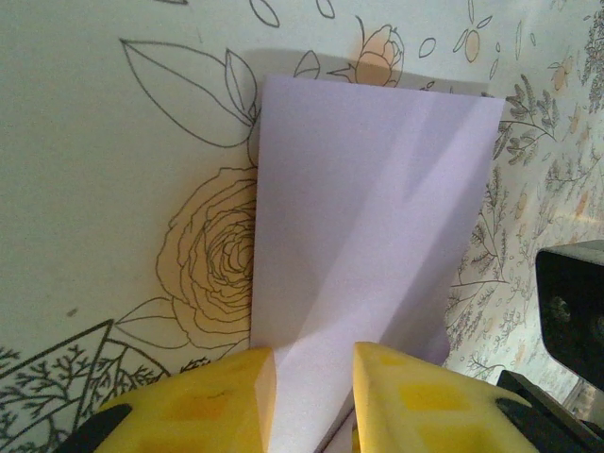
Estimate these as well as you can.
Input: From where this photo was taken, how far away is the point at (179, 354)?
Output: About 76 millimetres
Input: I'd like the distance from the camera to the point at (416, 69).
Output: About 101 millimetres
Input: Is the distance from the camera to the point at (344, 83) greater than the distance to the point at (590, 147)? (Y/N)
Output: N
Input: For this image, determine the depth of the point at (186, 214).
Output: About 68 millimetres
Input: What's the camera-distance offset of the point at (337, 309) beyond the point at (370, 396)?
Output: About 34 millimetres
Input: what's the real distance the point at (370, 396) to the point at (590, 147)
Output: About 262 millimetres
